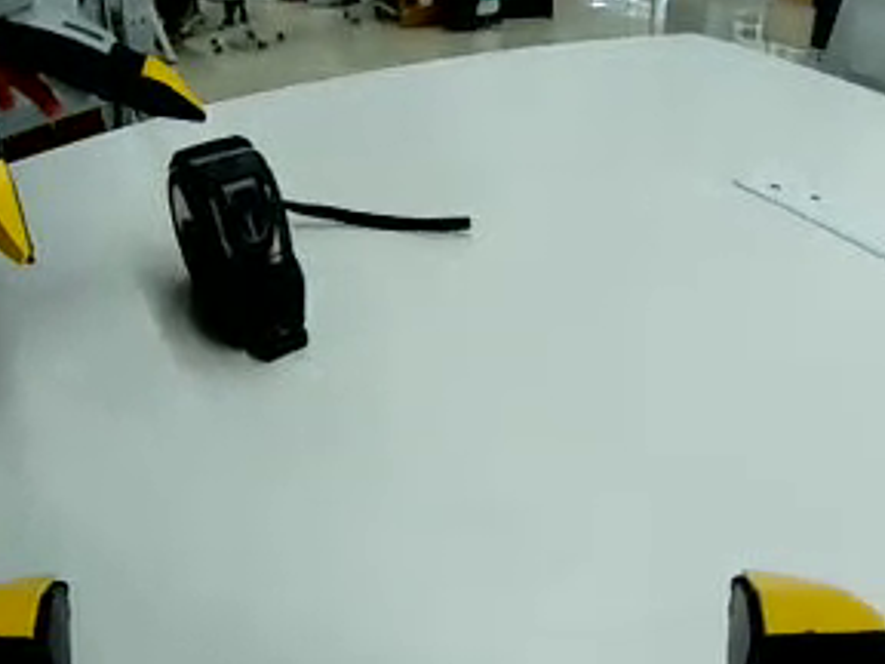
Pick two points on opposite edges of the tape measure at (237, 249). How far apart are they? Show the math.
True span: about 10.8 cm
Edges: (213, 139), (262, 358)
Apparent span = sqrt((262 - 213)^2 + (358 - 139)^2) = 224 px
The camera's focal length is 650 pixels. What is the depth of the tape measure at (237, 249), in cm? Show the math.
Distance = focal length * true span / apparent span = 650 * 10.8 / 224 = 31.3 cm
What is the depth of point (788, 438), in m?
0.244
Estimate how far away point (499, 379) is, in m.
0.286
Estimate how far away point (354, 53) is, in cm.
398.0
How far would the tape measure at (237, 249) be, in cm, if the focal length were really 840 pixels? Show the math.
Distance = focal length * true span / apparent span = 840 * 10.8 / 224 = 40.5 cm
